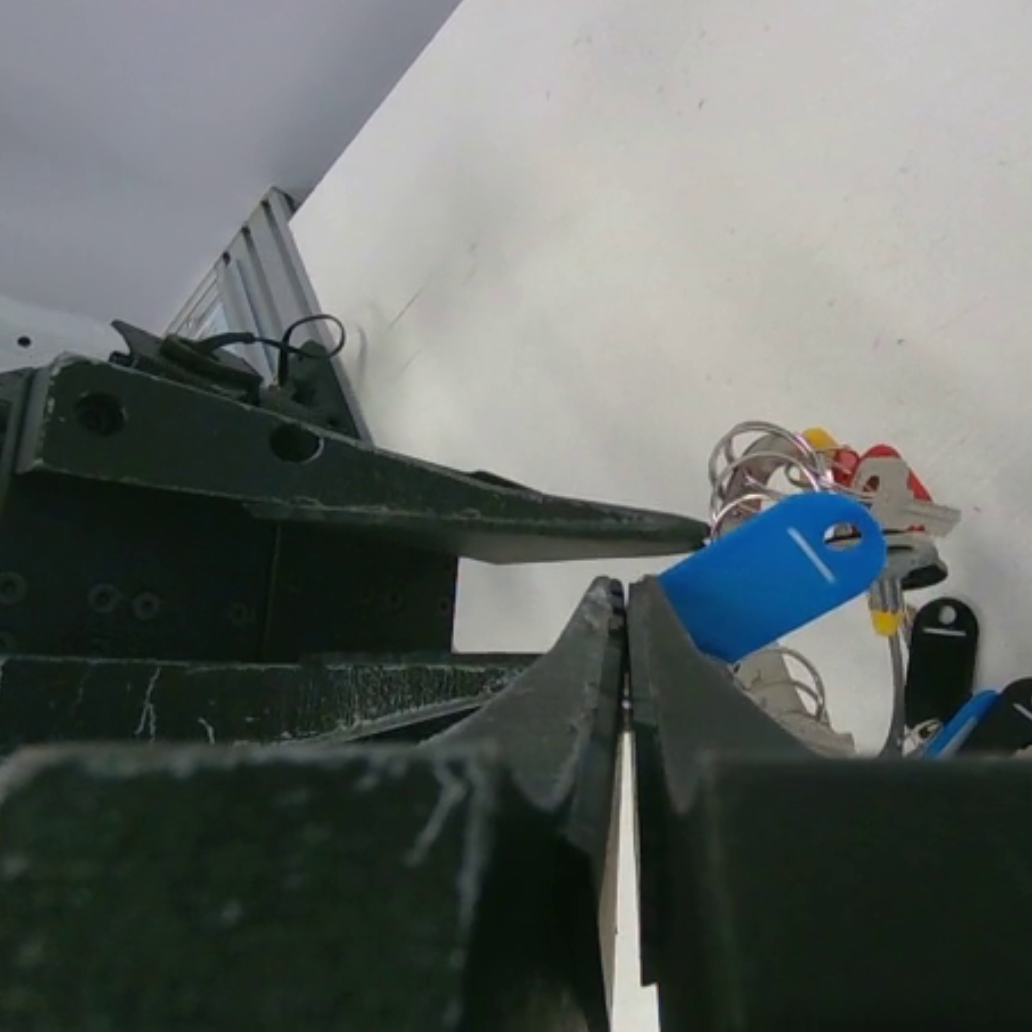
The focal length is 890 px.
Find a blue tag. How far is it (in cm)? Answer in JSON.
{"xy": [762, 582], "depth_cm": 13.7}
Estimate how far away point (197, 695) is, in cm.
14.9
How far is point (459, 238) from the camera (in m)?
0.557
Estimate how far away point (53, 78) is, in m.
0.618
